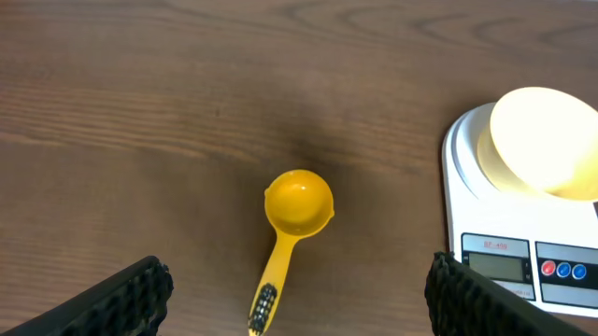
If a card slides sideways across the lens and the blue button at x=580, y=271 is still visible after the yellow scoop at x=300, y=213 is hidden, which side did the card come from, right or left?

left

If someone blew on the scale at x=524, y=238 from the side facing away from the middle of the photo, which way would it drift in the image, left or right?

left

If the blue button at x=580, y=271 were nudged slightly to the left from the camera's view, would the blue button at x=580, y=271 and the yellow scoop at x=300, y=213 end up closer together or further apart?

closer together

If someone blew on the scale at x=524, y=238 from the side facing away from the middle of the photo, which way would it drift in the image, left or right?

left

